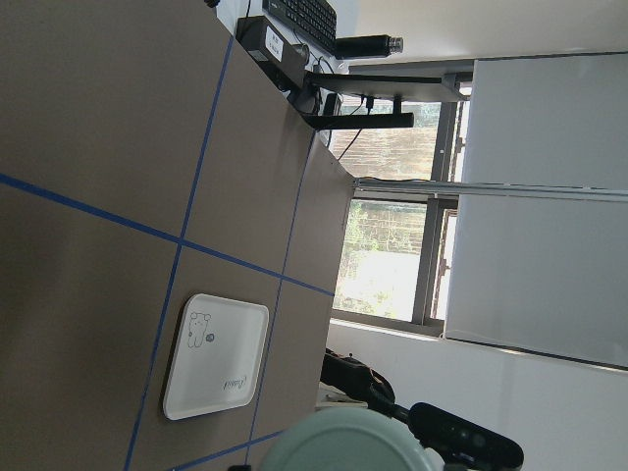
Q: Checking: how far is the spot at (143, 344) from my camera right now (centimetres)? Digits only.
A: 72.3
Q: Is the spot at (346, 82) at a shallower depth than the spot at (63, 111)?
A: No
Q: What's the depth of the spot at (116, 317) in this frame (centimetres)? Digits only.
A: 66.7
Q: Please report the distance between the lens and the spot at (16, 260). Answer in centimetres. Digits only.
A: 52.3
